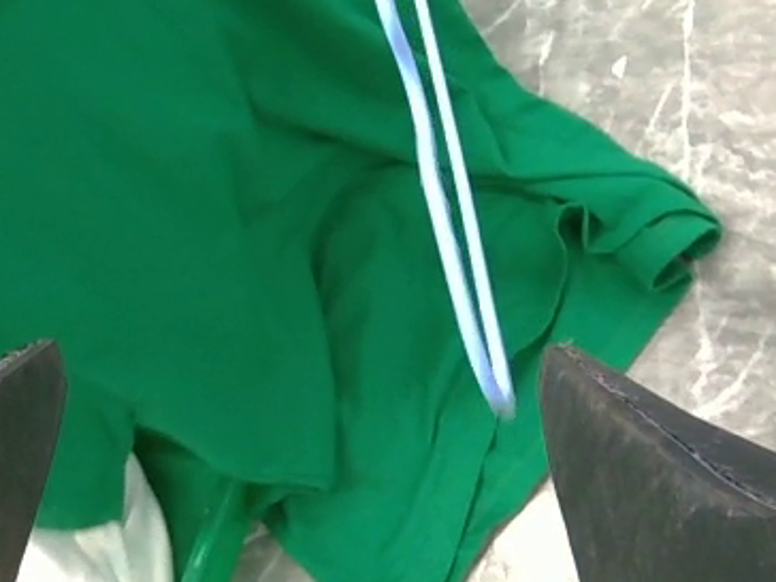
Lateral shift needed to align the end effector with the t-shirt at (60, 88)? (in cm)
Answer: 11.7 left
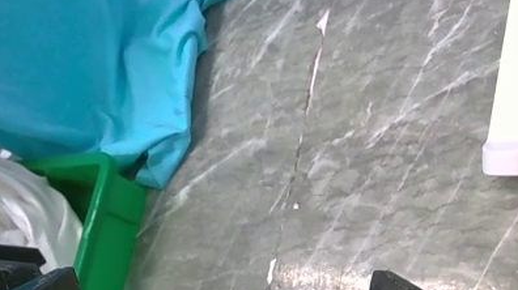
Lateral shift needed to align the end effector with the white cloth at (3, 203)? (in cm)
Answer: 21.7 left
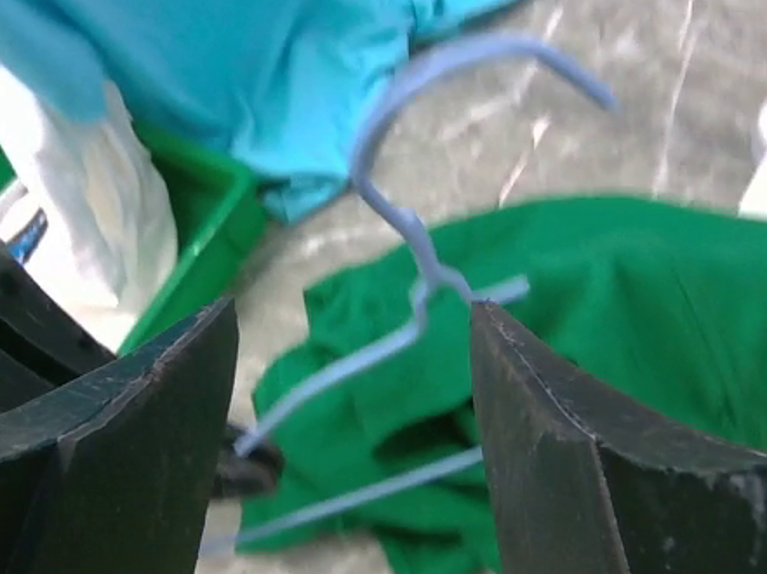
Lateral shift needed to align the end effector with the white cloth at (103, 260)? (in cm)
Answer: 18.5 left
